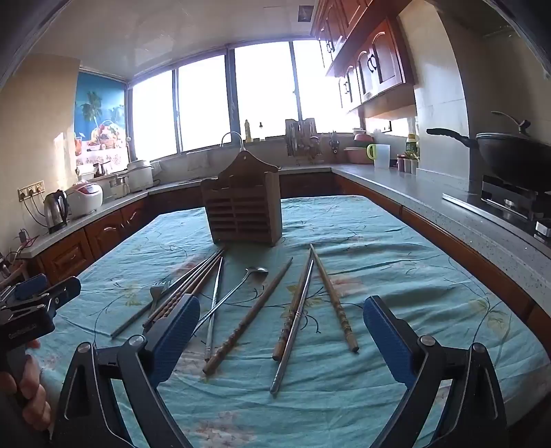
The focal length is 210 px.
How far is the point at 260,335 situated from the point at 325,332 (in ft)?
0.213

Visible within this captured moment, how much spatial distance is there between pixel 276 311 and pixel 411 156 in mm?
1040

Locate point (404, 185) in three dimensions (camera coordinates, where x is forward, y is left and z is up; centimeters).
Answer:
(59.7, -40.7, 16.6)

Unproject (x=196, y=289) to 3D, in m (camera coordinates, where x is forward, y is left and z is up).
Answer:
(0.276, 0.118, -0.075)

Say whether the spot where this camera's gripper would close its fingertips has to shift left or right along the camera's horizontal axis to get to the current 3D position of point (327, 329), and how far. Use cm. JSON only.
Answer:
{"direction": "right", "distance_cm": 4.6}

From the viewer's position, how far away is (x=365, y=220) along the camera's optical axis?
0.472m

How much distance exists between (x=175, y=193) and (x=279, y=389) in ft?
5.122

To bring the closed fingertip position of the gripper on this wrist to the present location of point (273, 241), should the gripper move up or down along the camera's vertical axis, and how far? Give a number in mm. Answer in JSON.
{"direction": "up", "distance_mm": 27}

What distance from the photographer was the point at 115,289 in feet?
0.913

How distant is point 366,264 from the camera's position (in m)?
0.299

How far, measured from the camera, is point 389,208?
0.580 metres

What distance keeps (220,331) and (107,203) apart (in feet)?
5.576

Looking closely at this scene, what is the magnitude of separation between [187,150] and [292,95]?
1.234m

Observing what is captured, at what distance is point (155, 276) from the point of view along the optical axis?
32.0cm

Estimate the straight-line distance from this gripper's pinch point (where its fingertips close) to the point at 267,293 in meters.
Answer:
0.138

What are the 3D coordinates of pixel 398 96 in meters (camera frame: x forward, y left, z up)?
(0.869, -0.677, 0.794)

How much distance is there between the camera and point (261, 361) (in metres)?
0.167

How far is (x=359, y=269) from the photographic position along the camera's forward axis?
0.290 meters

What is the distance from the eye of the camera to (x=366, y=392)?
121 mm

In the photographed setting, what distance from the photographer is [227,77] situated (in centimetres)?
168.7

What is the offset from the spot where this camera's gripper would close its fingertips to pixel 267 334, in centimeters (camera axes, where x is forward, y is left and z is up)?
(6.9, 1.4, -6.3)

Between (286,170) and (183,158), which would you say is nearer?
(286,170)

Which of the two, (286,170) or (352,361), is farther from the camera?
(286,170)

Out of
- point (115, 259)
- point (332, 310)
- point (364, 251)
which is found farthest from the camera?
point (115, 259)

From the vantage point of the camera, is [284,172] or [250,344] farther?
[284,172]

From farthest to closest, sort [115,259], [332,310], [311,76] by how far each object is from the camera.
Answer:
[311,76], [115,259], [332,310]

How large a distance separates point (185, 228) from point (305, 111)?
6.028 ft
